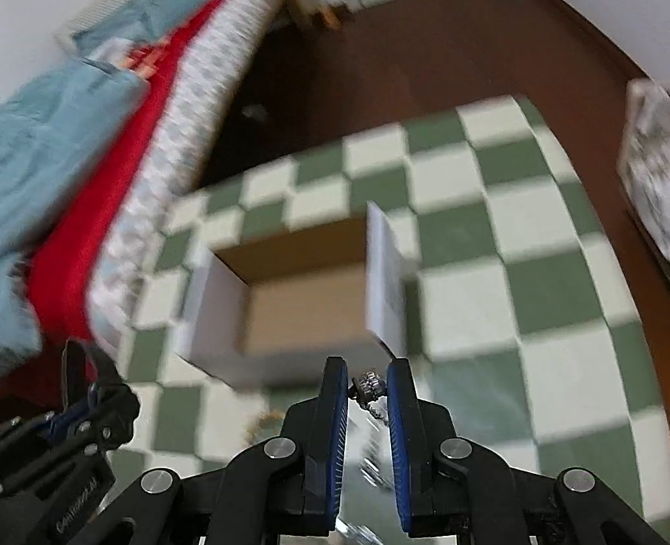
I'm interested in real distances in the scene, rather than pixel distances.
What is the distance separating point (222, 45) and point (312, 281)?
0.97 metres

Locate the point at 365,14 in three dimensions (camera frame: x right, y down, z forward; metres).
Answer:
(0.139, -1.398, 1.850)

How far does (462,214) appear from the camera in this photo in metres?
0.37

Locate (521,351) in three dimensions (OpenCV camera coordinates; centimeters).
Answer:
(14.2, 6.1, 28.2)

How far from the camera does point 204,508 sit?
6.3 centimetres

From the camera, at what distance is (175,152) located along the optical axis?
2.399 ft

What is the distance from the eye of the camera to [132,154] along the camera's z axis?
71.7 centimetres

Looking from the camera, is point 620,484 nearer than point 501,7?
Yes

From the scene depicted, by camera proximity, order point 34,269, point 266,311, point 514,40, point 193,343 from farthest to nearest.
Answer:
point 514,40 → point 34,269 → point 266,311 → point 193,343

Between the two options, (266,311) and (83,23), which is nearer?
(266,311)

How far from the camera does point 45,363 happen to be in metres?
0.60

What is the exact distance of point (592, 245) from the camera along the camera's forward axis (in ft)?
0.98

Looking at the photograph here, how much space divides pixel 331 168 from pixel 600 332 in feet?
1.17

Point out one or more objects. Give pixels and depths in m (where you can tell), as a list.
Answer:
- small silver charm bracelet [369, 385]
- box [298, 320]: 0.384 m

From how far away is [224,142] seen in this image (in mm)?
1572

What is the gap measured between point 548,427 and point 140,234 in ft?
2.06

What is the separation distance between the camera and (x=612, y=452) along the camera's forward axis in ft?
0.69

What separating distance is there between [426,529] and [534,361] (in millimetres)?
250
